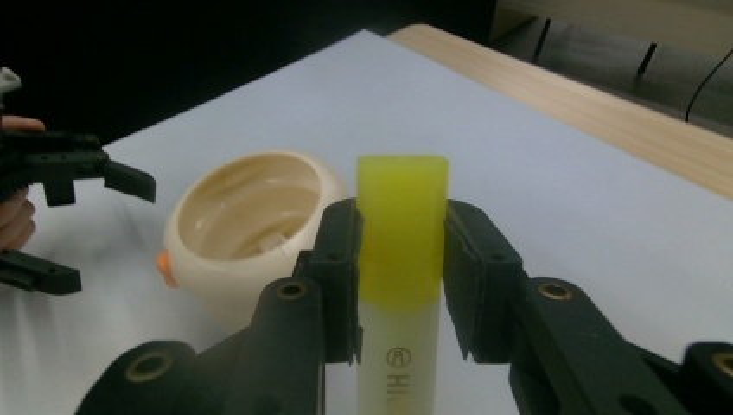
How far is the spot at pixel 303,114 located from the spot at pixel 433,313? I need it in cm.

about 37 centimeters

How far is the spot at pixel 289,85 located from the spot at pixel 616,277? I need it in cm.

about 41 centimeters

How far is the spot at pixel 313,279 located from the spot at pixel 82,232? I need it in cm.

about 38 centimeters

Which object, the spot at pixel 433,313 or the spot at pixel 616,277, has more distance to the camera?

the spot at pixel 616,277

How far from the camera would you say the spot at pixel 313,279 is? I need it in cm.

about 7 centimeters

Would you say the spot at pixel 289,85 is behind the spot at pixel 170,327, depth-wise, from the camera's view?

yes

